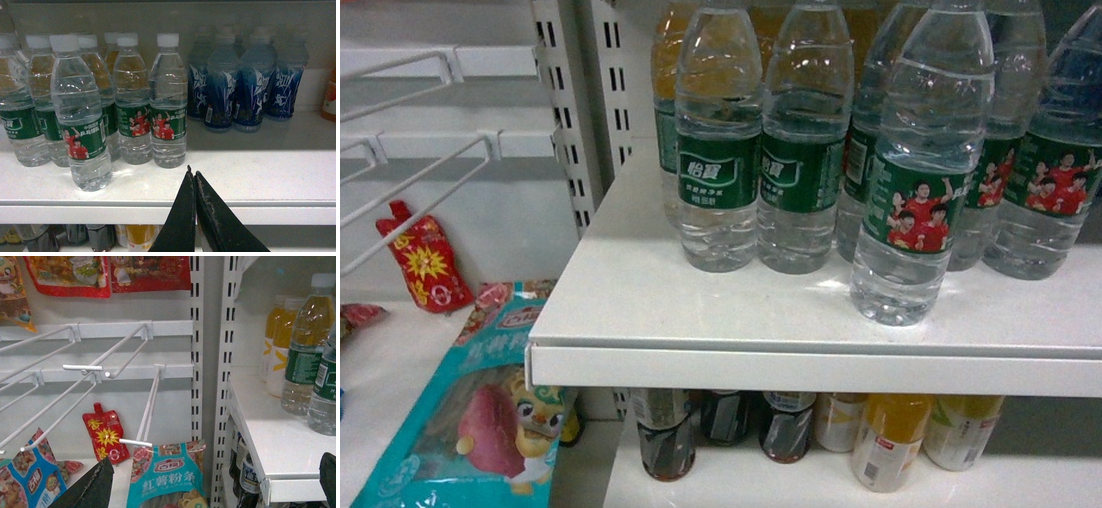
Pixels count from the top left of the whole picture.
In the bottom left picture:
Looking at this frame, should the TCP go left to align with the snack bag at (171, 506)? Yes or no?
yes
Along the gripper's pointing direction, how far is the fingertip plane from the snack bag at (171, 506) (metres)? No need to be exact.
0.26
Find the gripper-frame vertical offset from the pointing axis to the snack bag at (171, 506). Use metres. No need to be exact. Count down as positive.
0.35
